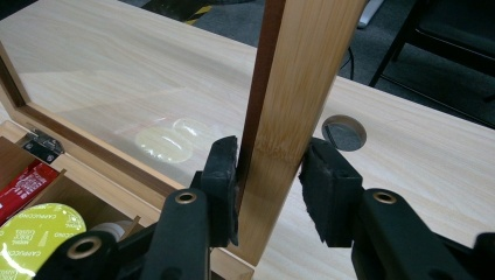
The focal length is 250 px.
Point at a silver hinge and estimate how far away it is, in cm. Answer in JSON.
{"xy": [43, 146], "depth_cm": 19.4}
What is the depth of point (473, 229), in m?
0.23
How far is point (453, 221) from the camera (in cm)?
23.3
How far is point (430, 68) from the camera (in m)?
1.25
